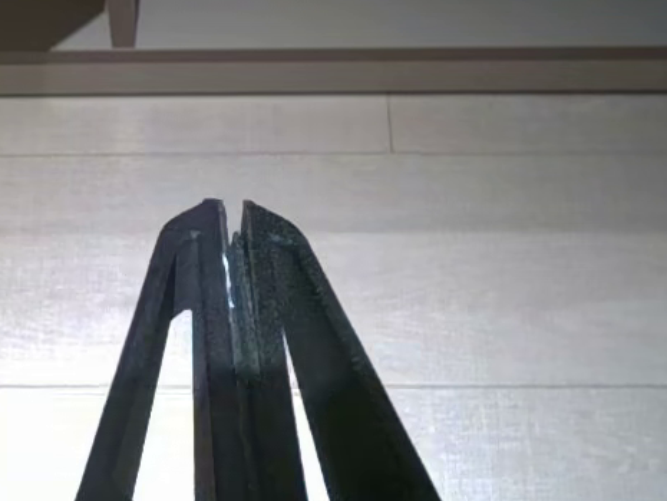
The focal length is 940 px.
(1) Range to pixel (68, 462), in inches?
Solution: Approximately 26.6 inches
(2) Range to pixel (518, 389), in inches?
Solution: Approximately 29.5 inches
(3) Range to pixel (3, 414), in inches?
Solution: Approximately 26.6 inches
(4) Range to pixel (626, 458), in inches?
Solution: Approximately 29.3 inches
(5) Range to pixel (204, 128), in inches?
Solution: Approximately 30.8 inches
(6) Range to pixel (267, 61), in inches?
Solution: Approximately 29.5 inches
